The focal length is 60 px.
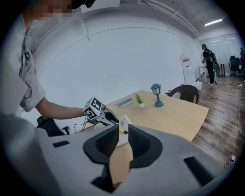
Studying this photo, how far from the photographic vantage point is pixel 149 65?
105.3cm

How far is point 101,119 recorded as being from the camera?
0.877 feet

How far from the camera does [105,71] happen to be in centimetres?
92.1

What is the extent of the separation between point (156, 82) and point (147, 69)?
340 millimetres

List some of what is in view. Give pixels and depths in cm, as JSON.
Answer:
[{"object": "screwdriver", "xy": [123, 131], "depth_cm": 31.3}]

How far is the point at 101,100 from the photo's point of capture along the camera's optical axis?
3.234 ft

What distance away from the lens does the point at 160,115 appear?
0.34 meters

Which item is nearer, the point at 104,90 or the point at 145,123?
the point at 145,123

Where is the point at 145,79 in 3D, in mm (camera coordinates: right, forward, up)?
(439, 1082, 331)

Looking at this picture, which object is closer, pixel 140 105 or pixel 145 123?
pixel 145 123

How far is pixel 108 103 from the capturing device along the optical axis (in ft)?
3.33

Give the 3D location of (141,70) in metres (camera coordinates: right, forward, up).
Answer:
(0.346, 1.036, 0.500)

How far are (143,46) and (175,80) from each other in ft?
4.00

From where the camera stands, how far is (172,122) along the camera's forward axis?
24.4 centimetres

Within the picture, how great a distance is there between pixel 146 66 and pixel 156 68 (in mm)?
256

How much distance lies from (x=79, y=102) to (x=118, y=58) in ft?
3.48

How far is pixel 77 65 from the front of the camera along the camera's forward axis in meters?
0.81
